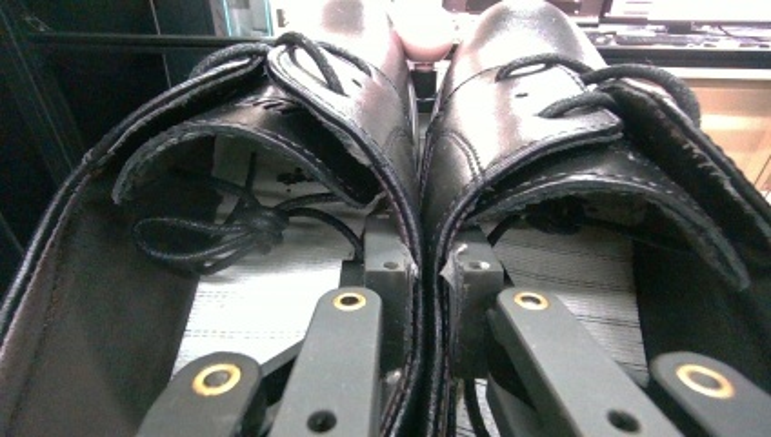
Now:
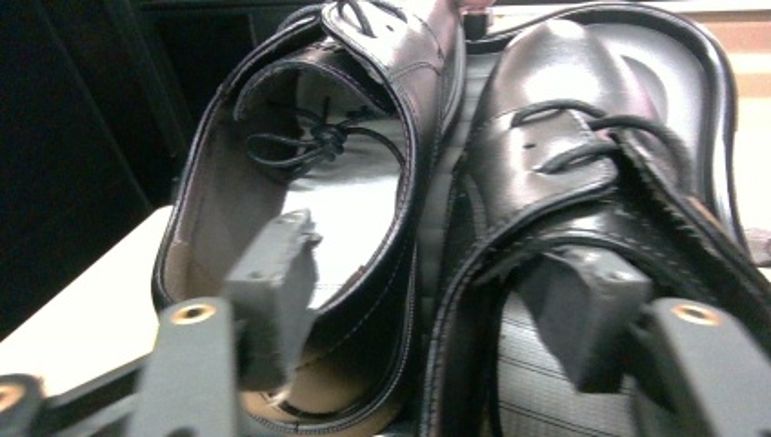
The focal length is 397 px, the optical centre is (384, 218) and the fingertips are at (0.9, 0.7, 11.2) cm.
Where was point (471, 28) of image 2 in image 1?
[420, 85]
